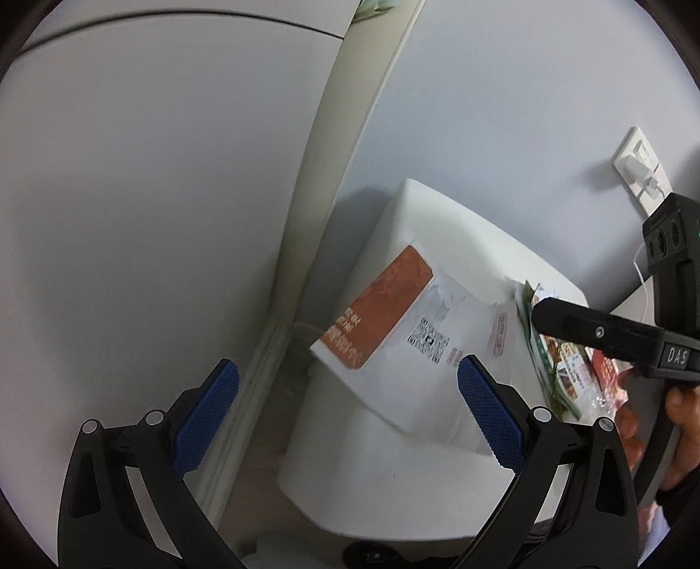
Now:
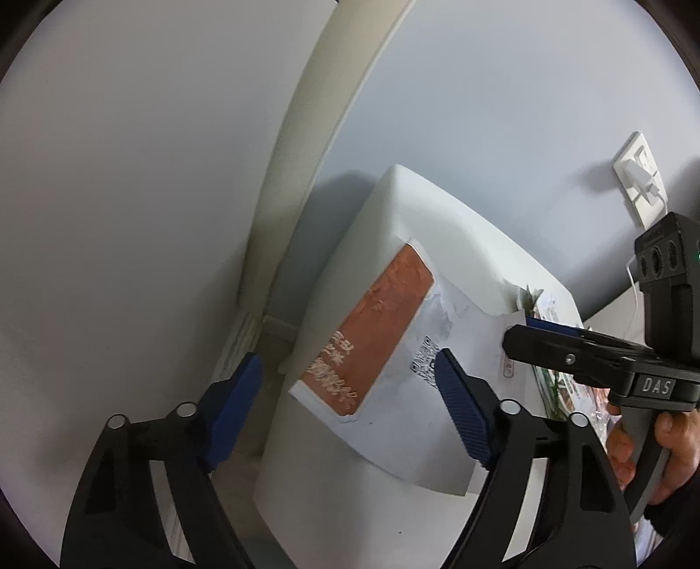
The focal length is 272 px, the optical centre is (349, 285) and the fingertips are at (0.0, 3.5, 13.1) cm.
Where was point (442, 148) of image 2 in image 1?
[448, 160]
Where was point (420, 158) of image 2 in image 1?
[429, 170]
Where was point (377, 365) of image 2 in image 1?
[380, 335]
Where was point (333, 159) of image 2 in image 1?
[352, 175]
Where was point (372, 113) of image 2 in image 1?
[386, 131]
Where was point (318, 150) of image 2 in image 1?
[339, 167]
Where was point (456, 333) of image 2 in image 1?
[452, 317]
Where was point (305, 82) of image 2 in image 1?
[324, 107]
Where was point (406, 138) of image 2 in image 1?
[416, 153]
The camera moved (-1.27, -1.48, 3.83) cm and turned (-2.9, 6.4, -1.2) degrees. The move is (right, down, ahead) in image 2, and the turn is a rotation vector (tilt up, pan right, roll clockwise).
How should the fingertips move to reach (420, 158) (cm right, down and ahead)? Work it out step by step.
Match in image 1: (429, 170)
Lens distortion: noticeable, but triangulation still works here
With the camera's turn undone = (429, 170) rotated by (2.9, -6.4, 1.2) degrees = (401, 158)
Parallax in x = 401 − 420 = -19 px
Pixels from centre = 401 − 349 = 52 px
Depth = (focal length × move right − pixels from centre × move ahead) / parallax = (272 × (-1.27) − 52 × 3.83) / (-19) = (-345.44 − 199.16) / (-19) = -544.6 / (-19) = 28.7 cm
Right of the camera ≈ 8.3 cm
Down from the camera ≈ -15.0 cm
Offset = (right, down, depth) − fingertips = (8.3, -15.0, 28.7) − (0.0, 3.5, 13.1) = (8.3, -18.5, 15.6) cm
Is that point where the fingertips would close? no
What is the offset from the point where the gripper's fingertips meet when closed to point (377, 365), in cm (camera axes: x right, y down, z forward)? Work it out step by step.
Match in image 1: (380, 335)
Lens distortion: small
With the camera's turn undone = (380, 335) rotated by (2.9, -6.4, 1.2) degrees = (348, 321)
Parallax in y = 321 − 365 = -44 px
Pixels from centre = 321 − 285 = 36 px
Depth = (focal length × move down − pixels from centre × move ahead) / parallax = (272 × (-1.48) − 36 × 3.83) / (-44) = (-402.56 − 137.88) / (-44) = -540.44 / (-44) = 12.3 cm
Right of the camera ≈ 1.3 cm
Down from the camera ≈ 3.8 cm
Offset = (right, down, depth) − fingertips = (1.3, 3.8, 12.3) − (0.0, 3.5, 13.1) = (1.3, 0.3, -0.8) cm
Is that point where the fingertips would close? yes
